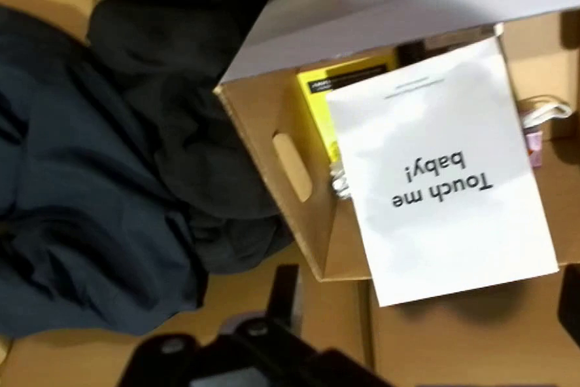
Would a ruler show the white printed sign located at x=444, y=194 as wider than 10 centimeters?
Yes.
